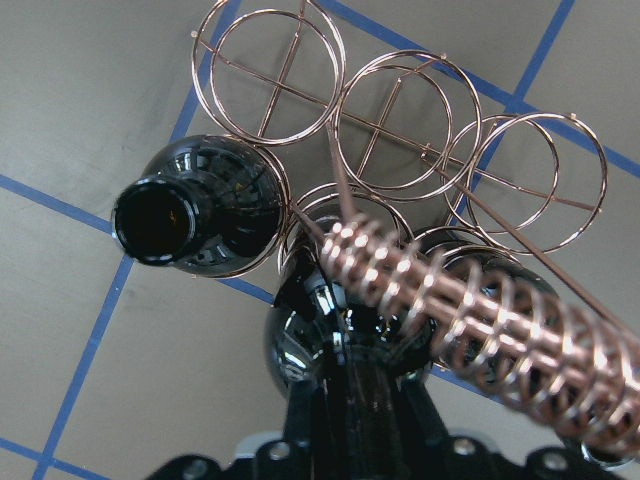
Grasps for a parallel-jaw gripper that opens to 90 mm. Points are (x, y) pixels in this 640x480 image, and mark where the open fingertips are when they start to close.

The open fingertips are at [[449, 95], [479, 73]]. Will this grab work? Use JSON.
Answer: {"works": true}

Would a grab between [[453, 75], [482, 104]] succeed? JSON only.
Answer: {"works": false, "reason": "too_narrow"}

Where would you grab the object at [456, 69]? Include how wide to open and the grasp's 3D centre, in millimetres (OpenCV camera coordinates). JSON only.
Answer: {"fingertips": [[445, 90], [474, 67]], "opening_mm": 28, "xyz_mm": [106, -125, 367]}

